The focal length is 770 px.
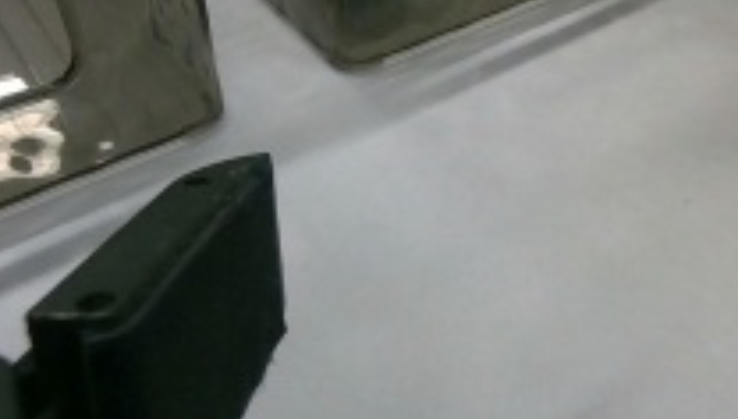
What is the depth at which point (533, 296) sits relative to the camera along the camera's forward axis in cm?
18.7

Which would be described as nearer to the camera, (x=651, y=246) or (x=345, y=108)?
(x=651, y=246)

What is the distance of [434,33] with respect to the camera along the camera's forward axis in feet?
0.831

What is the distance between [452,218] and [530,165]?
1.21 inches

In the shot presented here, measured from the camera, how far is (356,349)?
0.180 m

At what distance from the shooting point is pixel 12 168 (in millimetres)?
203

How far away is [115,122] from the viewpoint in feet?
0.693

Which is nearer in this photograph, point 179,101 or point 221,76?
point 179,101

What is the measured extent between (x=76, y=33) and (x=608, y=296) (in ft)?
0.460

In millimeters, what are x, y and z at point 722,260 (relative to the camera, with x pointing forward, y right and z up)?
(192, 92, -14)

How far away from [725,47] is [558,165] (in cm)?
9.3

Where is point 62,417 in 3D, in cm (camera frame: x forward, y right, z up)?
(7.0, -2.4, -1.7)

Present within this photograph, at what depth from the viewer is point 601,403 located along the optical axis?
6.57 inches

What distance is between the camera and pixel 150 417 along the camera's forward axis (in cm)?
7.1

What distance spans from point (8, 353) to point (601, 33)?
200mm

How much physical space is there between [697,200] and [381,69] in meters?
0.107

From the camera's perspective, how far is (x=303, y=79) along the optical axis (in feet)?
0.813

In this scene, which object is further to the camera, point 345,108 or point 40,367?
point 345,108

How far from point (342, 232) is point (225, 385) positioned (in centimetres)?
11.8

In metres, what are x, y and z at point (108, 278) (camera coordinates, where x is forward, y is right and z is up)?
(0.074, -0.023, -0.006)

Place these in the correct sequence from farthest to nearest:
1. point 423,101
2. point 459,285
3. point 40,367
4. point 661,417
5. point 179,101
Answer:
point 423,101 → point 179,101 → point 459,285 → point 661,417 → point 40,367

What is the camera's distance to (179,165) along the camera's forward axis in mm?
222

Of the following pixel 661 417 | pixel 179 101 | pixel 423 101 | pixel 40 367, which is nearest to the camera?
pixel 40 367
